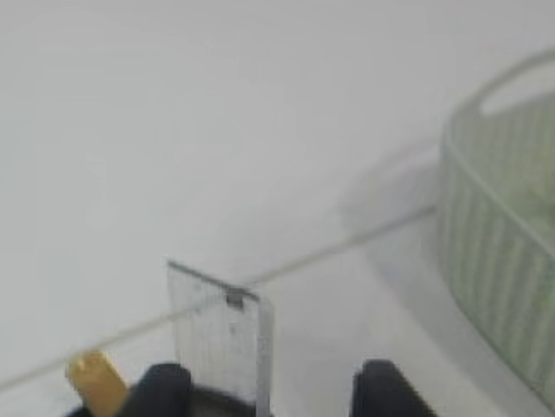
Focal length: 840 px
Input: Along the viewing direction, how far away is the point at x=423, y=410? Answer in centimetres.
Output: ~10.2cm
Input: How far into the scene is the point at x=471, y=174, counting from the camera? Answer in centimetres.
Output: ~34.0cm
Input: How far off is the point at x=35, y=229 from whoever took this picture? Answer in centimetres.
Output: ~43.9cm
